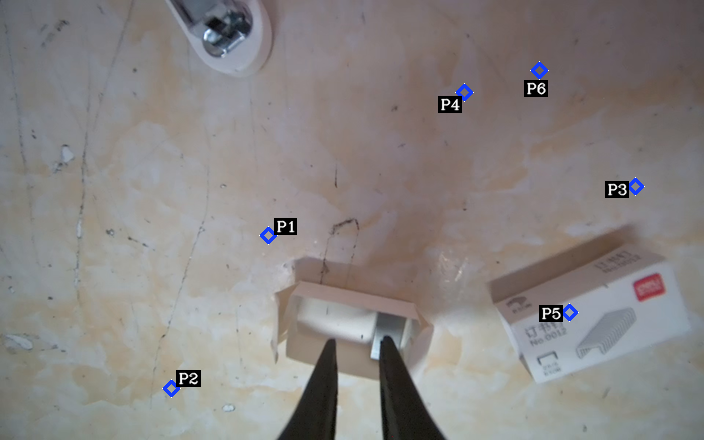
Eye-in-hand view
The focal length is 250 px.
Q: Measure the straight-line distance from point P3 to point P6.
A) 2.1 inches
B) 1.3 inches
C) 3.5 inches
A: A) 2.1 inches
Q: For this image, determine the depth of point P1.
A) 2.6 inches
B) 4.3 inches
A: B) 4.3 inches
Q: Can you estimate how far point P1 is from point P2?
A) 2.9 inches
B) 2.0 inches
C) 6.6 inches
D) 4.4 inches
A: D) 4.4 inches
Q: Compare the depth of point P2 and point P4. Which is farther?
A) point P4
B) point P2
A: B) point P2
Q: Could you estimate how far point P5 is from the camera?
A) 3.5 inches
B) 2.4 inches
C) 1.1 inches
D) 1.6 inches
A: A) 3.5 inches
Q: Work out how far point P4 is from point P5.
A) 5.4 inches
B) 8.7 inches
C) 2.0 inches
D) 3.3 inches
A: D) 3.3 inches
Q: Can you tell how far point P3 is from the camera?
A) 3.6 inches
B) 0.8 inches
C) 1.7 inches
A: A) 3.6 inches
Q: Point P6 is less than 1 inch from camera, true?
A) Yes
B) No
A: B) No
